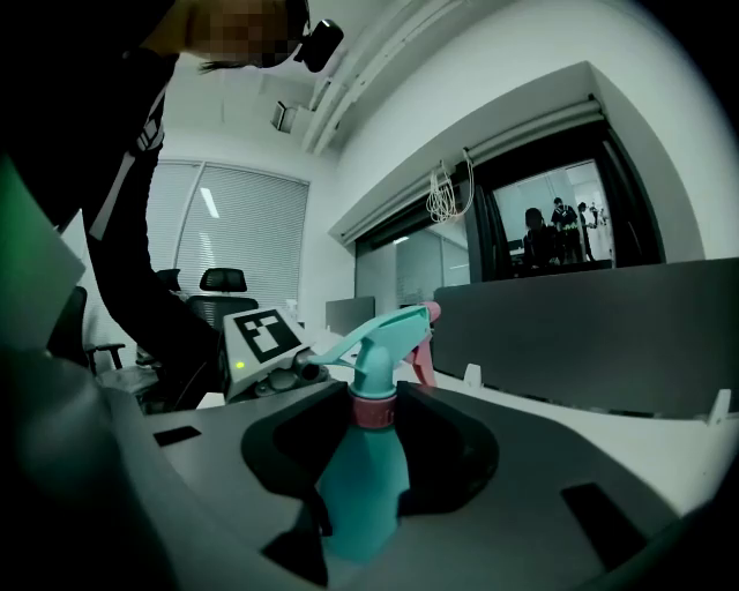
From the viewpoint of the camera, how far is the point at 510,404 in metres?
0.256

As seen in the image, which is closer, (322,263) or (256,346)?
(256,346)

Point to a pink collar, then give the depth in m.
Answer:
(373, 410), 0.091 m

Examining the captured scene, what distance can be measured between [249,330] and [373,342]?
12.6 centimetres

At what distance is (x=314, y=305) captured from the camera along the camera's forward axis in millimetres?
1673

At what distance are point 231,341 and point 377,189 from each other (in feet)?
3.989

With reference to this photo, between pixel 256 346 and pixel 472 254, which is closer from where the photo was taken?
pixel 256 346

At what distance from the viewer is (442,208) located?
787mm

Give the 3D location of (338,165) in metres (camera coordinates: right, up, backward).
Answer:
(-0.366, 1.526, -1.725)

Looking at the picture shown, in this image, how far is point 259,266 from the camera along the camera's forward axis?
1418 mm

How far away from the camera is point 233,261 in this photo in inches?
51.09

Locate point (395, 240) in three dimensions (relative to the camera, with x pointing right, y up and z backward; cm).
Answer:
(24.1, 54.2, -162.2)

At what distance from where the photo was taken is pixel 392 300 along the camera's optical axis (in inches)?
67.84

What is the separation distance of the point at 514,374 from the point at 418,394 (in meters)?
0.354

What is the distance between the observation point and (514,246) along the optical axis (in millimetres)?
783

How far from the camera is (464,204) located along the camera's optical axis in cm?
75.5

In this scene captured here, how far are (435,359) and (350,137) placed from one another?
2299 millimetres

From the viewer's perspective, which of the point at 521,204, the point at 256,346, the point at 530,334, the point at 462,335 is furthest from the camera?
the point at 521,204
